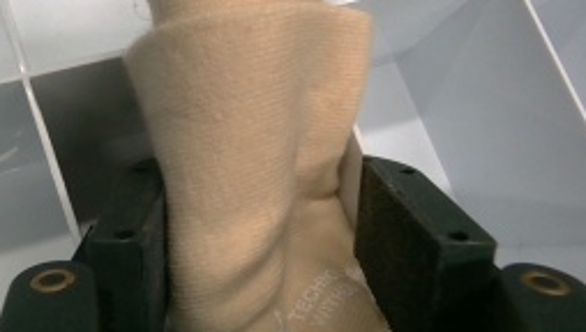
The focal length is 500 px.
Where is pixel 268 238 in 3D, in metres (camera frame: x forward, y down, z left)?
(0.080, 0.012, 0.004)

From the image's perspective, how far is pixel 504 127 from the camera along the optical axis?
15.5cm

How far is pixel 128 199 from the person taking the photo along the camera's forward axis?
73mm

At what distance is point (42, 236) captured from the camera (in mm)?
130

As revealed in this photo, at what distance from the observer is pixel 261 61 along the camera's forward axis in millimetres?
73

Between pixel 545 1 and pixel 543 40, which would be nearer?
pixel 543 40

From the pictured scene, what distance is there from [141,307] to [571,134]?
11.9 cm

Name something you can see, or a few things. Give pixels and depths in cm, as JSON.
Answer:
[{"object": "rolled beige cloth", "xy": [264, 204], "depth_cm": 7.9}]

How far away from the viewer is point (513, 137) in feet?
0.503

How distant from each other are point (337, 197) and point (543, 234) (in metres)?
0.082

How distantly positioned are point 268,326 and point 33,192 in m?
0.085

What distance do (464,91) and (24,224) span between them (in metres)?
0.137

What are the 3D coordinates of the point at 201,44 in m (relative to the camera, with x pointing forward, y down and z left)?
(0.067, -0.016, 0.012)

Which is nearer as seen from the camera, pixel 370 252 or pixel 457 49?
pixel 370 252

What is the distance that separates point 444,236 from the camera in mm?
71

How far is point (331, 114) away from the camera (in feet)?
0.295

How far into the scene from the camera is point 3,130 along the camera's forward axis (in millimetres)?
104

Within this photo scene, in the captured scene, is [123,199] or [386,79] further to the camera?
[386,79]
